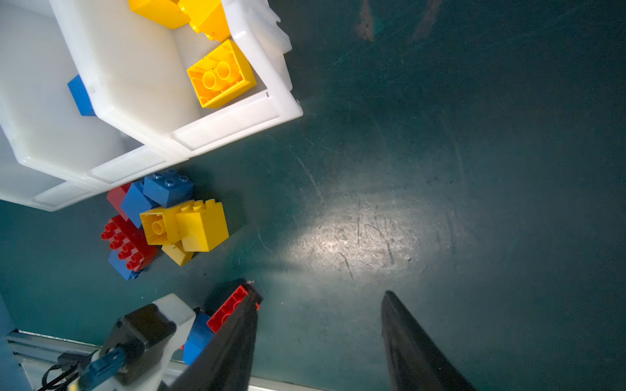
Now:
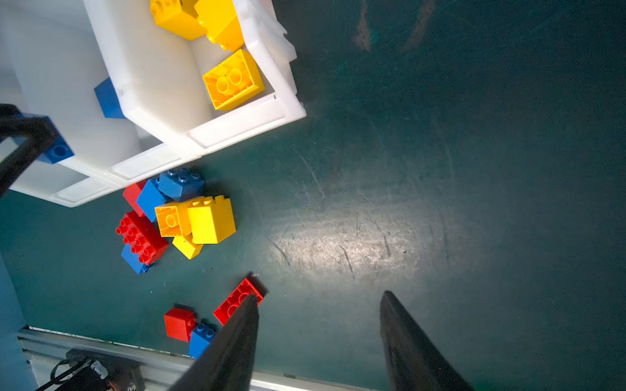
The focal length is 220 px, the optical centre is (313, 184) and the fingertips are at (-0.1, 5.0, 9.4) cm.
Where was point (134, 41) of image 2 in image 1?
[104, 30]
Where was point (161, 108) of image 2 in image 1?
[140, 108]
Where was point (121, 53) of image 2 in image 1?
[88, 46]
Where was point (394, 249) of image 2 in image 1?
[398, 257]
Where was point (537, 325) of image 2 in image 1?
[548, 336]
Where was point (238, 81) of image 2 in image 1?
[227, 76]
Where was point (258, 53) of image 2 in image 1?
[246, 45]
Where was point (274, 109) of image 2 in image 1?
[267, 108]
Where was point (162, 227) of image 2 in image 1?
[148, 235]
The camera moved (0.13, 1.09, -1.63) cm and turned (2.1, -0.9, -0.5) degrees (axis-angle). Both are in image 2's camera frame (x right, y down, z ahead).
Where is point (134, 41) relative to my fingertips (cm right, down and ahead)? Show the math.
Same point in image 1: (104, 30)
Lens distortion: small
Without the rotation = (104, 30) rotated by (-2.1, 0.9, 0.5) degrees = (117, 42)
Parallax in x = 117 - 134 = -17 px
Pixels from centre = 117 - 313 = -196 px
Depth = (focal length * move right - pixels from centre * move ahead) / parallax = (220 * 0.13 - (-196) * (-1.63)) / (-17) = (28.6 - 319.48) / (-17) = -290.88 / (-17) = 17.1 cm
Right of the camera: about -14.0 cm
Down from the camera: about -10.5 cm
From the fingertips = (right, down, depth) - fingertips = (-14.0, -10.5, 17.1) - (-0.1, 5.0, 9.4) = (-13.9, -15.5, 7.7) cm
Between the fingers? no
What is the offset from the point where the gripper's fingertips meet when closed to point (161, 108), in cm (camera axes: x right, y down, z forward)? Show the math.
Same point in image 1: (140, 108)
Lens distortion: small
Without the rotation = (140, 108) rotated by (-2.1, 0.9, 0.5) degrees = (148, 116)
Parallax in x = 148 - 161 = -13 px
Pixels from centre = 148 - 313 = -165 px
Depth = (focal length * move right - pixels from centre * move ahead) / parallax = (220 * 0.13 - (-165) * (-1.63)) / (-13) = (28.6 - 268.95) / (-13) = -240.35 / (-13) = 18.5 cm
Right of the camera: about -12.8 cm
Down from the camera: about -6.0 cm
From the fingertips = (right, down, depth) - fingertips = (-12.8, -6.0, 18.5) - (-0.1, 5.0, 9.4) = (-12.7, -11.0, 9.1) cm
Between the fingers? no
